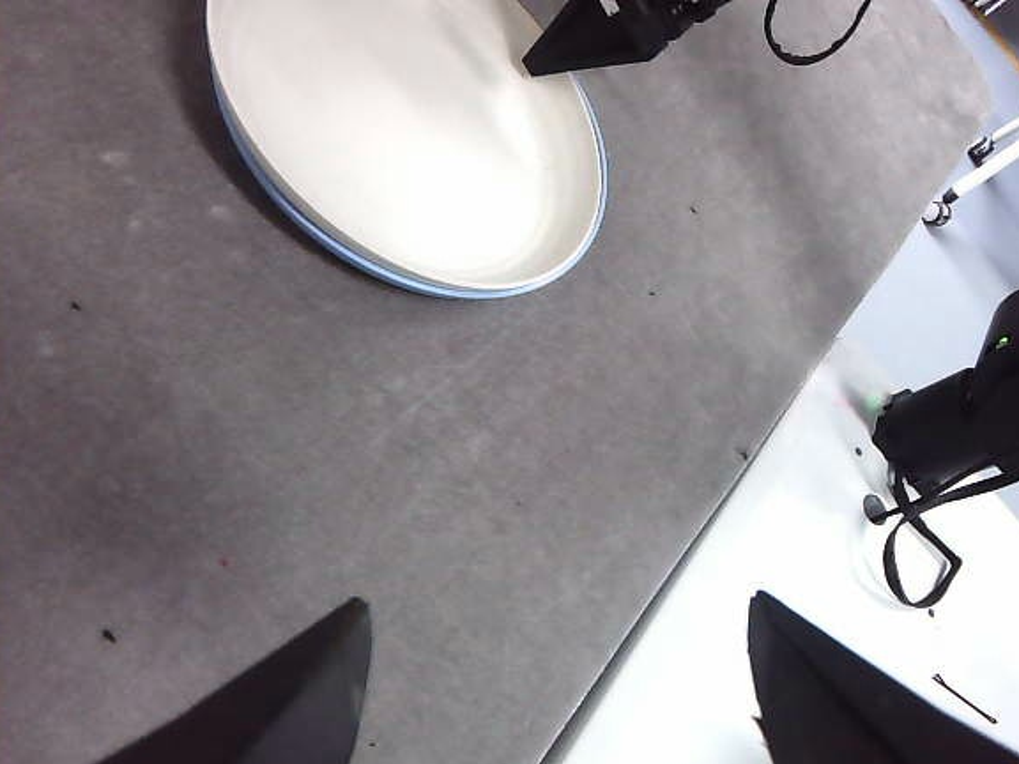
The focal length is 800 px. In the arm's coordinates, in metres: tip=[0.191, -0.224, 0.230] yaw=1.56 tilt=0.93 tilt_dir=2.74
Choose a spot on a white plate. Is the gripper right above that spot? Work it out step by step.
White plate: pixel (393, 122)
Going straight down, the gripper lands at: (297, 748)
Error right in the image ≈ 0.000 m
Error up in the image ≈ 0.288 m
Image right, in the arm's axes = (cos(yaw), sin(yaw)) = (cos(1.56), sin(1.56)) = (0.011, 1.000)
Image up, in the arm's axes = (-sin(yaw), cos(yaw)) = (-1.000, 0.011)
Move = error right * image right + error up * image up = 0.000 * (0.011, 1.000) + 0.288 * (-1.000, 0.011) = (-0.288, 0.003) m
Target = tip + move = (0.191, -0.224) + (-0.288, 0.003) = (-0.097, -0.221) m
Distance to move = sqrt((-0.288)^2 + 0.003^2) = 0.288 m
Lined up (within 0.02 m)? 0.288 >= 0.02, so no
